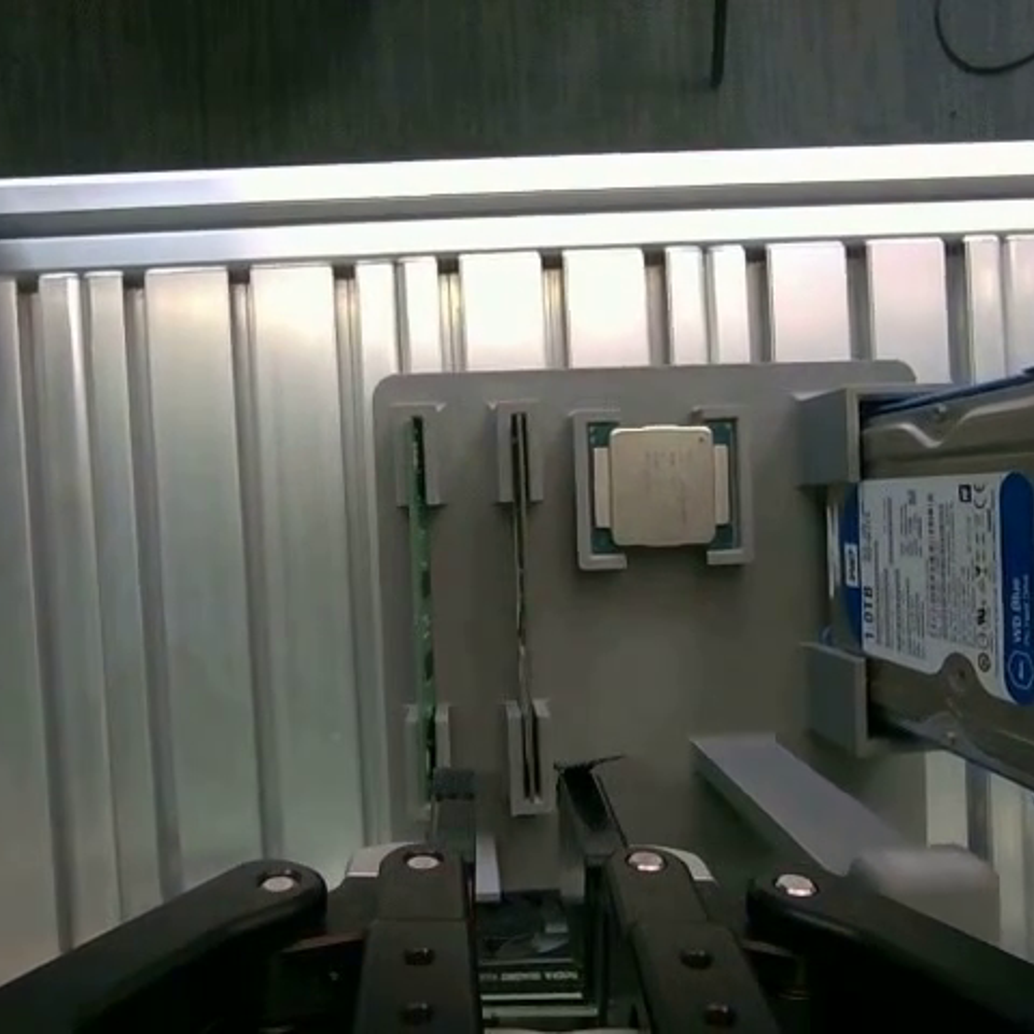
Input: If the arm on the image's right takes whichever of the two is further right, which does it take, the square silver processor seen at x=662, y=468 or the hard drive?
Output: The hard drive
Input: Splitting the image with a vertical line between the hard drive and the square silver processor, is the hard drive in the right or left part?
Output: Right
